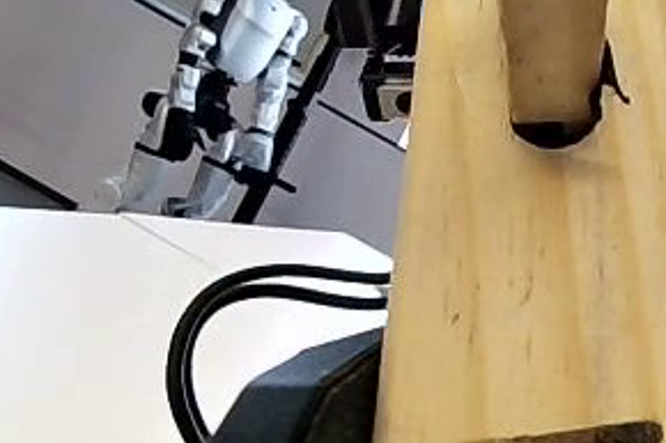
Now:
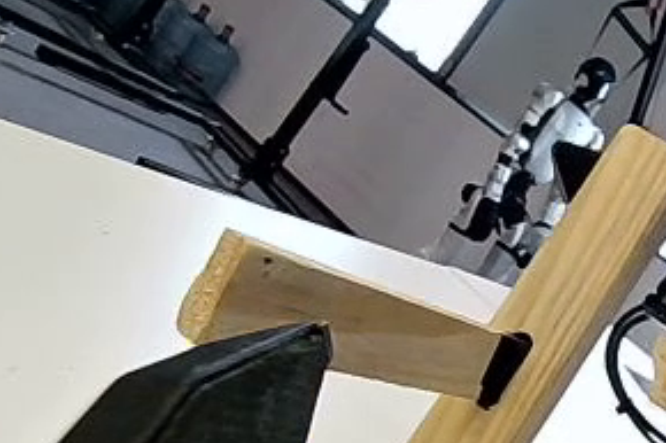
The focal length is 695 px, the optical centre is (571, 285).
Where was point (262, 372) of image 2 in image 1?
on the gripper
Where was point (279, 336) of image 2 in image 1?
on the gripper
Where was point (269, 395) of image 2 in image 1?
on the gripper
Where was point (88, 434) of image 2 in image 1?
on the gripper
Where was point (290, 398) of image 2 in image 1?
on the gripper
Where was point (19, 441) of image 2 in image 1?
out of view
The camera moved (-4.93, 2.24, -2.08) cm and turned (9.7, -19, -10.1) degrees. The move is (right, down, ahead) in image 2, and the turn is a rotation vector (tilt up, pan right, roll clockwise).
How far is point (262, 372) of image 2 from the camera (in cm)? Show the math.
In image 1: it moves with the camera, so can't triangulate
Estimated depth ≈ 7.9 cm
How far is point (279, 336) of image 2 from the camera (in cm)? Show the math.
In image 1: it moves with the camera, so can't triangulate
Estimated depth ≈ 8.7 cm
